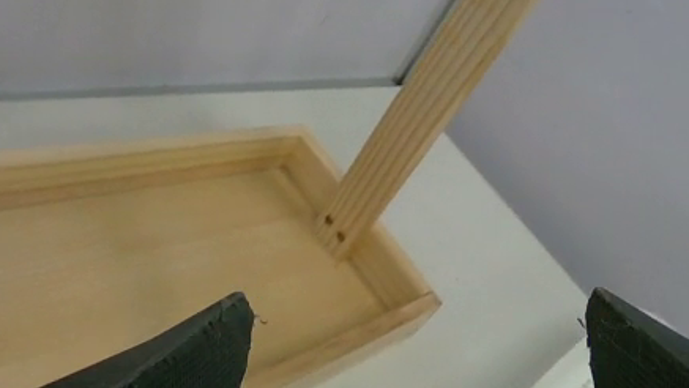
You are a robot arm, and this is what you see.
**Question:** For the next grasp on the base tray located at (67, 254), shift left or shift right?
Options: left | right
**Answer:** left

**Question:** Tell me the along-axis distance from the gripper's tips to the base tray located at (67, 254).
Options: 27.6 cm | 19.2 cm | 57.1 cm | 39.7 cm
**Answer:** 19.2 cm

